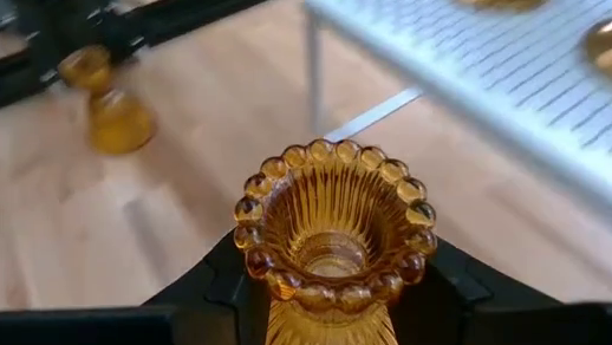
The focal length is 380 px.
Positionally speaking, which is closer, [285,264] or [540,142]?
[285,264]

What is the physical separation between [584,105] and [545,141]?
0.031 metres

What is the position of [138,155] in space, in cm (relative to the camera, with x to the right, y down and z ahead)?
(-16.7, -1.7, 37.8)

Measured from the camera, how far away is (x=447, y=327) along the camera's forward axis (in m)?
0.067

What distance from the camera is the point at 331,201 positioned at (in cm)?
8.8

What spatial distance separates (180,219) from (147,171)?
6.9cm

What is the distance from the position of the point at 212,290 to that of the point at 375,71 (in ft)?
1.339

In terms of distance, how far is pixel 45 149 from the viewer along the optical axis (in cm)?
38.9

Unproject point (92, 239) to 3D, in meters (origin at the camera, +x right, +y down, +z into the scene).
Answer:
(-0.181, 0.056, 0.322)

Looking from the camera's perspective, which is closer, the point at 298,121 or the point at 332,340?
the point at 332,340

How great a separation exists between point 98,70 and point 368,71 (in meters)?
0.278

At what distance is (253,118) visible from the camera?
40.0cm

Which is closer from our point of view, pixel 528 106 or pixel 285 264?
pixel 285 264

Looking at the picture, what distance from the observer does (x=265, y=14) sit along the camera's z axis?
52.9 centimetres

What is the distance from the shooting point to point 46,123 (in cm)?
41.4

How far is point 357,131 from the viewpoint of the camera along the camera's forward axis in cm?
38.0

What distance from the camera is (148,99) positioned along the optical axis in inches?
16.89
